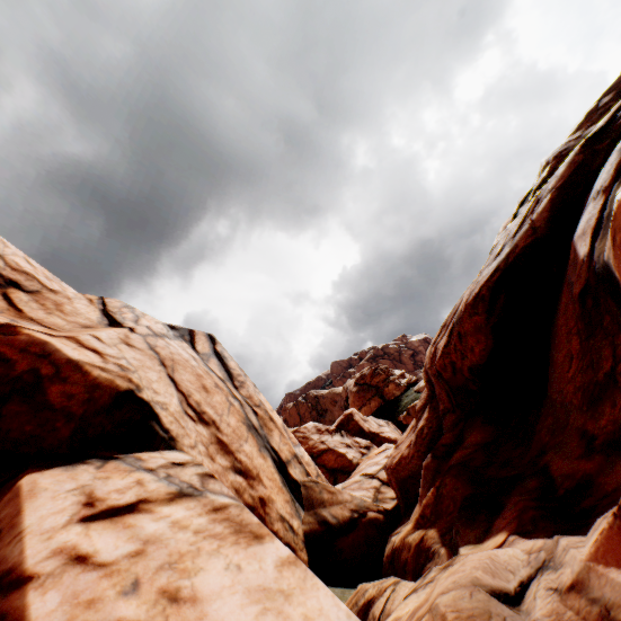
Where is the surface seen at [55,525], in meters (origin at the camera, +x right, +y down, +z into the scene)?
(-4.28, 3.63, 5.69)

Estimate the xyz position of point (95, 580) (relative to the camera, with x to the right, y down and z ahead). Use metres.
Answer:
(-3.10, 3.90, 4.85)

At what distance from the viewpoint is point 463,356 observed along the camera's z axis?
967cm

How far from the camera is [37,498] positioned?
6.22m

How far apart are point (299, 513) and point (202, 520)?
29.0 ft

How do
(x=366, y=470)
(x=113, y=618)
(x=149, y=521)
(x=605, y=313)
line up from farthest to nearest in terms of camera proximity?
(x=366, y=470) → (x=149, y=521) → (x=605, y=313) → (x=113, y=618)

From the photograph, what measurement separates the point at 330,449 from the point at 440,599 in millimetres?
27513

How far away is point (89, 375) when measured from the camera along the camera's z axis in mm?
8878

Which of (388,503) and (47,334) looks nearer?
(47,334)

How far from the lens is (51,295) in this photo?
41.0 ft

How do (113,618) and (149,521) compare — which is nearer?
(113,618)

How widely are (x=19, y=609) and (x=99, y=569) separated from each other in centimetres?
96

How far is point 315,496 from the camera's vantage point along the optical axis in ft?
50.2

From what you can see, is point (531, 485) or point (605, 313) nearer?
point (605, 313)

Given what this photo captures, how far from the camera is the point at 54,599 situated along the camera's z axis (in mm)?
4527

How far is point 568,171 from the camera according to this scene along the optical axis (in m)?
7.81

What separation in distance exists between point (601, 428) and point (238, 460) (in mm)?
11007

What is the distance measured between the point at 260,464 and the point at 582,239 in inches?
496

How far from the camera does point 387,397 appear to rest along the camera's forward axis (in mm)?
69226

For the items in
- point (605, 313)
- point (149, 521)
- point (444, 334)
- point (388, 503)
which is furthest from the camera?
point (388, 503)

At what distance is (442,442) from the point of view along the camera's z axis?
438 inches

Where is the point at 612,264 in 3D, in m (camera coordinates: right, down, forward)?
(3.85, -0.57, 4.82)

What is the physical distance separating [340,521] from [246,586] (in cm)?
986
